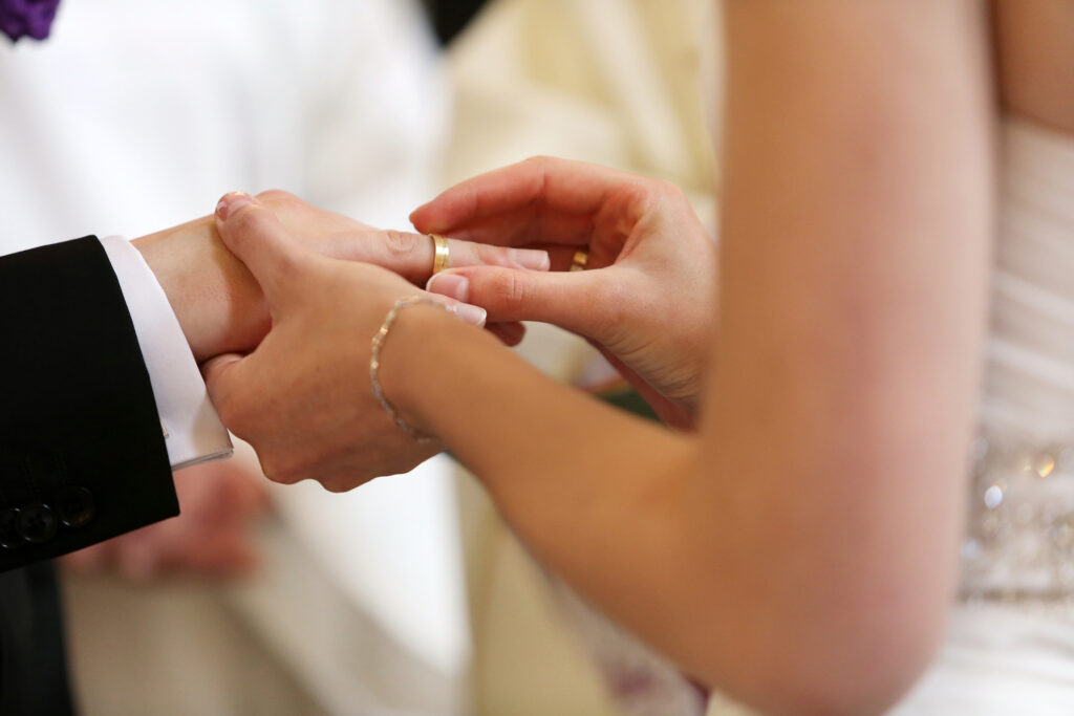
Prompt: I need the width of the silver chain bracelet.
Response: 0.058 m

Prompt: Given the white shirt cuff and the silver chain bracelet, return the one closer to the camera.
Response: the silver chain bracelet

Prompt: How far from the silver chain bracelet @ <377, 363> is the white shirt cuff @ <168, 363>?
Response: 0.162 m

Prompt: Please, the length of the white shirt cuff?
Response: 0.127 m

